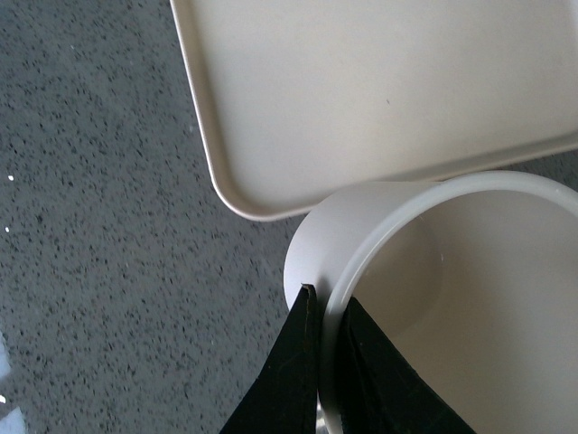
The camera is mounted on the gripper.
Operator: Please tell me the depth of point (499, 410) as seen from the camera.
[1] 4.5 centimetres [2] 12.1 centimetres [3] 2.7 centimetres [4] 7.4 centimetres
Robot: [2]
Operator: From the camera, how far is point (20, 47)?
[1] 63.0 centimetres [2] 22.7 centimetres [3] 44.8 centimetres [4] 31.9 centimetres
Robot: [2]
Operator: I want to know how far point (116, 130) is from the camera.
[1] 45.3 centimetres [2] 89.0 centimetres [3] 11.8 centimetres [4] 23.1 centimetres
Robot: [4]
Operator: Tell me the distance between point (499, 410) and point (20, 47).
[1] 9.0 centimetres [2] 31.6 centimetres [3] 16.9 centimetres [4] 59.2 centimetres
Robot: [2]
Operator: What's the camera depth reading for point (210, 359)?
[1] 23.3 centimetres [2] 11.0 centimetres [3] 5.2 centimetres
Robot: [1]
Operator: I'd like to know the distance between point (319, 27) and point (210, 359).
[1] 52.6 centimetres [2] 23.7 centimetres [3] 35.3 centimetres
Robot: [2]
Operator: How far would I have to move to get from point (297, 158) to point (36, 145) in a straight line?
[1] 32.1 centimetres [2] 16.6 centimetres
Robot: [2]
